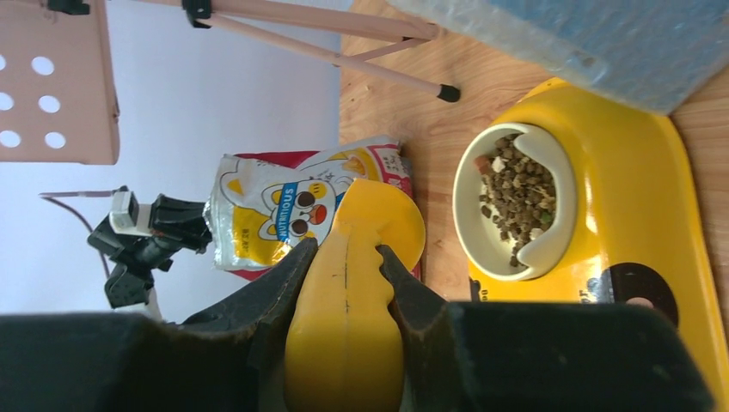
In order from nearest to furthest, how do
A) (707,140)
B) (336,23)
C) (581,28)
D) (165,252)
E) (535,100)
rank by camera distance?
(581,28) < (707,140) < (535,100) < (336,23) < (165,252)

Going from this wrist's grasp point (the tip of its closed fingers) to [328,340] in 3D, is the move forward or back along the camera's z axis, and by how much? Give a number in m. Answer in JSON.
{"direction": "back", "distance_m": 0.076}

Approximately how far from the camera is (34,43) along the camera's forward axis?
1.349ft

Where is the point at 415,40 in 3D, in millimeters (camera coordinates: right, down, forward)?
(75, -225, 505)

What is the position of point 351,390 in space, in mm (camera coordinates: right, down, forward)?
(-2, 36, 70)

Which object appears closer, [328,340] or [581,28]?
[328,340]

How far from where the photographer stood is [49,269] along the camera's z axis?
0.90 meters

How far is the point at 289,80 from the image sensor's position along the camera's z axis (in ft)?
3.39

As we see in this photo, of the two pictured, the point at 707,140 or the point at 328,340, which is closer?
the point at 328,340

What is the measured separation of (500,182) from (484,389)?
30.6cm

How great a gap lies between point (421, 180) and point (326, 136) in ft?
1.90

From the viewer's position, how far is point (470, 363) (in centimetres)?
3.2

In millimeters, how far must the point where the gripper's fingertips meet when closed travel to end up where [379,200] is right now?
43

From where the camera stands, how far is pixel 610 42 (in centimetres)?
17.8

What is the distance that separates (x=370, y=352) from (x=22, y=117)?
1.801ft

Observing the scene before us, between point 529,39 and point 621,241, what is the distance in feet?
0.44

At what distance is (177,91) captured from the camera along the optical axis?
3.122 ft

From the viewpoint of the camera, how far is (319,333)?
0.07m

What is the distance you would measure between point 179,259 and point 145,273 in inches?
14.80

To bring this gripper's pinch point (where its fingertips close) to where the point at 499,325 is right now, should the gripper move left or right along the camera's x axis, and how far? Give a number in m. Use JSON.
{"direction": "right", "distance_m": 0.018}

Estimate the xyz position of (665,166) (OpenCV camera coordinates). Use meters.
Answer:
(0.185, -0.023, 0.221)

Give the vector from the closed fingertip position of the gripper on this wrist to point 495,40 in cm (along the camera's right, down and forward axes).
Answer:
(7.1, -9.7, 2.9)

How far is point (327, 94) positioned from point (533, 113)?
85.8 centimetres

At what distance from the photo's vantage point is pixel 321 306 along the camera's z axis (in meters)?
0.08

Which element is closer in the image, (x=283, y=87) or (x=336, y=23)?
(x=336, y=23)

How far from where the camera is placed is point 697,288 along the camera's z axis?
20.9 cm

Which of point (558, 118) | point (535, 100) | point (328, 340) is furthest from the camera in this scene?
point (535, 100)
